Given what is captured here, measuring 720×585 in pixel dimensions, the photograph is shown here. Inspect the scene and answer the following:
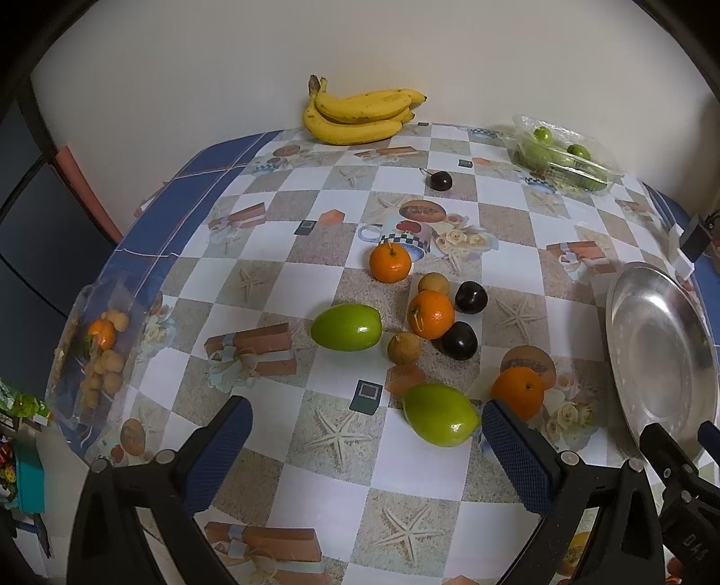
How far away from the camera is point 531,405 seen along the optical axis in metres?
0.155

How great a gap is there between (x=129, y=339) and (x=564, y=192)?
63.2 cm

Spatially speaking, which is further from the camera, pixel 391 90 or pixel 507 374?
pixel 391 90

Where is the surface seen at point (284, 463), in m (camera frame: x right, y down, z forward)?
(-0.061, 0.111, 0.183)

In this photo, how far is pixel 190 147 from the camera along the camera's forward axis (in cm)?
53.4

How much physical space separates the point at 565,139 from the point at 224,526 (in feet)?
2.274

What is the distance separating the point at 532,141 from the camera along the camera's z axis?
292 millimetres

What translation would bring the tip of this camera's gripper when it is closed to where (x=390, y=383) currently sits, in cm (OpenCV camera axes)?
(2.0, 1.6, 7.5)

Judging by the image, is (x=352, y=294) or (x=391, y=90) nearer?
(x=352, y=294)

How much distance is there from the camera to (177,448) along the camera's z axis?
0.630ft

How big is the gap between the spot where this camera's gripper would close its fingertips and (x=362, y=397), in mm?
77

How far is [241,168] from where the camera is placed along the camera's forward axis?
0.413 meters

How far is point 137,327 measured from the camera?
267 mm

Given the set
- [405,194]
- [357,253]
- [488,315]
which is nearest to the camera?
[488,315]

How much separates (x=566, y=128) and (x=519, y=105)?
9.7 centimetres

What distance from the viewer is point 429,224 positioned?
282 mm

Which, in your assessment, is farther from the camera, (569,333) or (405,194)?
(405,194)

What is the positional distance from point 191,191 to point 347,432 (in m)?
0.509

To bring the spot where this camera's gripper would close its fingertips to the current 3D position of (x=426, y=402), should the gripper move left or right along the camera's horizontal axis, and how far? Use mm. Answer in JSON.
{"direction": "right", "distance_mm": 39}

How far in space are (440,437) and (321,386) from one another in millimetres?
100

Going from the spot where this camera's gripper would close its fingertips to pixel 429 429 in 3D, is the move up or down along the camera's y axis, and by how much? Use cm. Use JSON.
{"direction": "down", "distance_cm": 3.5}

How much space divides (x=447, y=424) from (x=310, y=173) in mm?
367

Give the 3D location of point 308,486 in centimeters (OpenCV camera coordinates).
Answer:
(-4.1, 12.4, 17.3)

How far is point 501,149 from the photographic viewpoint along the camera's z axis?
1.179 feet

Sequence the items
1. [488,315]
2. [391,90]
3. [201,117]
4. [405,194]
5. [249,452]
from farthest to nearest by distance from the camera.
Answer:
[201,117] > [391,90] > [405,194] > [488,315] > [249,452]

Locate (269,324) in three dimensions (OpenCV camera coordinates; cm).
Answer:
(-8.8, 0.7, 24.5)

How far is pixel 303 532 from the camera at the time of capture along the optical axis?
0.500 ft
